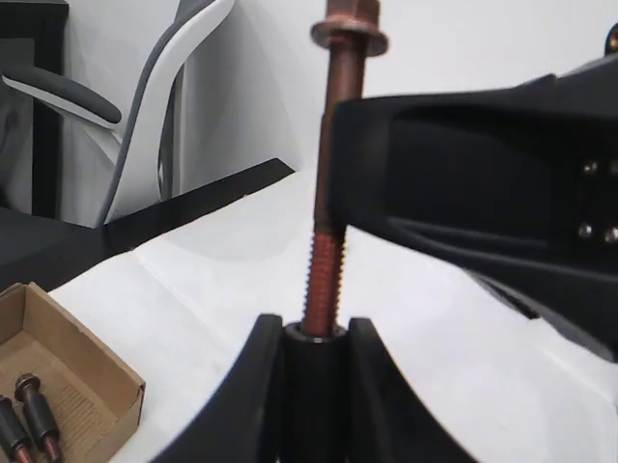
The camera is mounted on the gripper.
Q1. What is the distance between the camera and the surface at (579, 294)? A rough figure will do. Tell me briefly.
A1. In camera coordinates, the surface at (579, 294) has a depth of 4 inches.

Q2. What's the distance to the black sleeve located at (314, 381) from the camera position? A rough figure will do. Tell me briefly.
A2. The z-distance from the camera to the black sleeve located at (314, 381) is 4 inches.

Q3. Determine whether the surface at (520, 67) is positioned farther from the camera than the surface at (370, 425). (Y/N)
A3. Y

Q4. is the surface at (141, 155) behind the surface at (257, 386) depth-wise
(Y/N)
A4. Y

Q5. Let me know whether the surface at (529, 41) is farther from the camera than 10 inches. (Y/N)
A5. Y

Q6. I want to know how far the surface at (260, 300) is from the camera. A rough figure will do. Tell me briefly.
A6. The surface at (260, 300) is at a depth of 18 inches.

